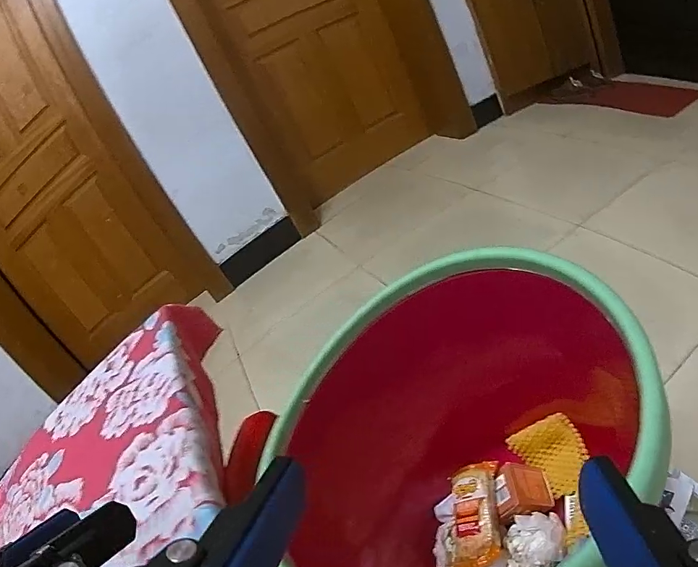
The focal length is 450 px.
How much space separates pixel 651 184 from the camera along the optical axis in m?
1.12

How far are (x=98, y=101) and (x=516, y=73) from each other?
1868 millimetres

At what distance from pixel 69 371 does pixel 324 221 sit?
55.18 inches

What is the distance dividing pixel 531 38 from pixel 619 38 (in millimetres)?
600

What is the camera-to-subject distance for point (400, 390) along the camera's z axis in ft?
1.15

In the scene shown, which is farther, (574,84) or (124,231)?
(574,84)

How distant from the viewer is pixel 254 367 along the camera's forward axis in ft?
4.40

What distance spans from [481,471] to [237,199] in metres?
1.58

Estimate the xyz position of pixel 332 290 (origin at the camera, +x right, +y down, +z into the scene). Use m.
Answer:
(-0.053, 0.023, 1.451)

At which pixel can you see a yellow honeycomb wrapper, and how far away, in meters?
(544, 444), 0.369 meters

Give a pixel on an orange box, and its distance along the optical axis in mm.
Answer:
(526, 487), 344 mm

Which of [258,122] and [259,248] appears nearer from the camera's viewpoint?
[258,122]

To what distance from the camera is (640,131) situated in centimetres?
140.5

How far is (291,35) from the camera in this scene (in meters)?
1.76

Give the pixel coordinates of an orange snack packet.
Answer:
[475, 520]

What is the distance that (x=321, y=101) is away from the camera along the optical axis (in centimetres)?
193.4

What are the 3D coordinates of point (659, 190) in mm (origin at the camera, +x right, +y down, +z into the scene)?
(905, -315, 1078)

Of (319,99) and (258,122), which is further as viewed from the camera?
(319,99)

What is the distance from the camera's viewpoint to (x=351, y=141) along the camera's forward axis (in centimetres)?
206.2

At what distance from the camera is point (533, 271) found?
257 millimetres
